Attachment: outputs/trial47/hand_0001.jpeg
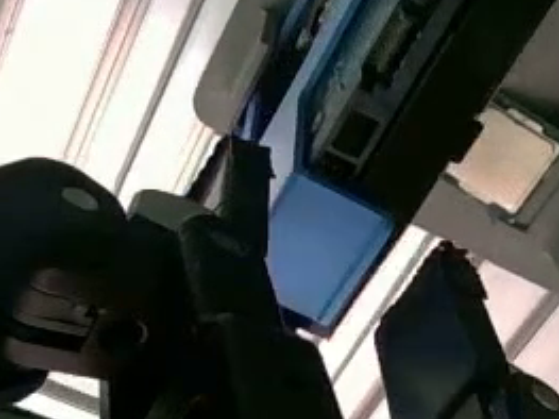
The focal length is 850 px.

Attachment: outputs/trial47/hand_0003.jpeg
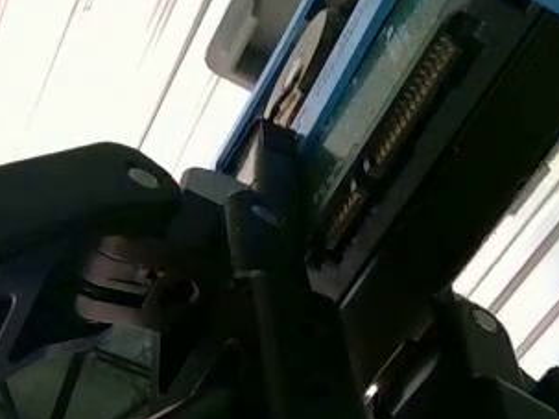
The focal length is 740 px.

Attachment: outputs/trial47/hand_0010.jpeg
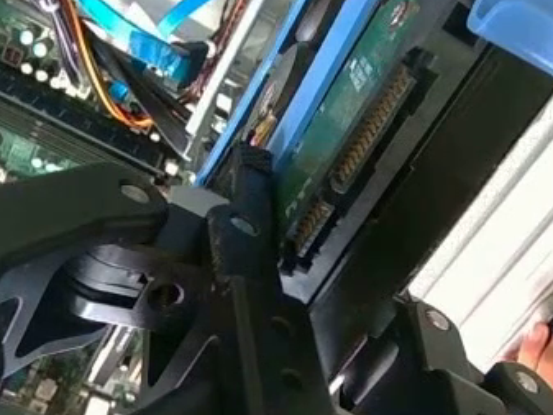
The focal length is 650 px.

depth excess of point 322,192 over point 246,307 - 35 mm.
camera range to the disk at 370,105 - 122 mm.
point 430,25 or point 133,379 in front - Point 430,25.
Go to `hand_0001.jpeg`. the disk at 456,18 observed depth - 143 mm.
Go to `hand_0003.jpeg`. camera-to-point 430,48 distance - 113 mm.
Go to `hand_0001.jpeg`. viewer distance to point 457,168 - 308 mm.
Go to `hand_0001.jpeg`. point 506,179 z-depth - 306 mm.
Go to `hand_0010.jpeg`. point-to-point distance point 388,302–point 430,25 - 52 mm.
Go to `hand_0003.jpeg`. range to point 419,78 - 114 mm.
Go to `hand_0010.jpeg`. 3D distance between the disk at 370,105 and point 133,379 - 398 mm.
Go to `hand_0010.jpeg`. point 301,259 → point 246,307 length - 38 mm.
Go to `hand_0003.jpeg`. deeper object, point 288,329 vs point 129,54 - Point 129,54.
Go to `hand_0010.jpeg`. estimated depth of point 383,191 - 121 mm.
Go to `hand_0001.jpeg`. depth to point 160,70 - 311 mm.
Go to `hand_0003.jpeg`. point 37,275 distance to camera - 96 mm.
